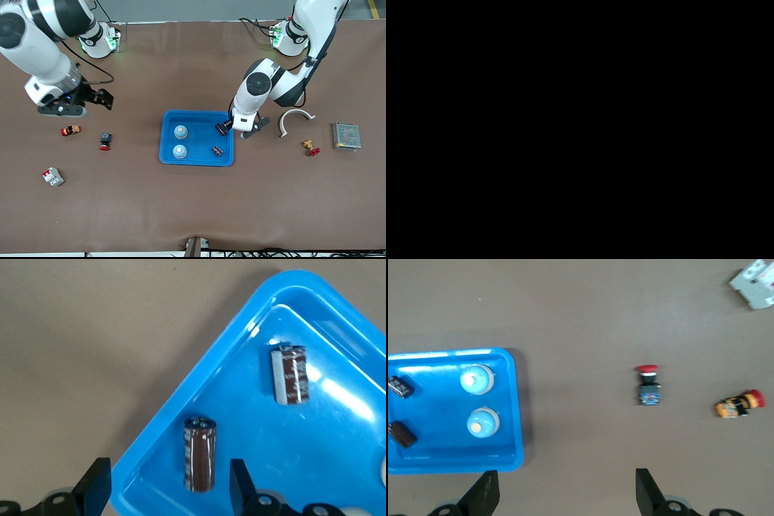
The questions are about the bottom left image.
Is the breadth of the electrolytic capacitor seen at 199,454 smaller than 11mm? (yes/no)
No.
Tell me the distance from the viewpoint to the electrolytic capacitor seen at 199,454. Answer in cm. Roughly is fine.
Approximately 24cm.
